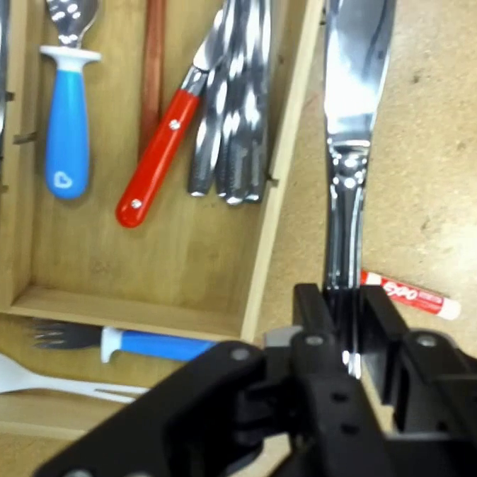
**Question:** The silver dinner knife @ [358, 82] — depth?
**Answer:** 151 mm

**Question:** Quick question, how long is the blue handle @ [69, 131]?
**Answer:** 71 mm

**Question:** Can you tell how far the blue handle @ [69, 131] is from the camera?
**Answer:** 293 mm

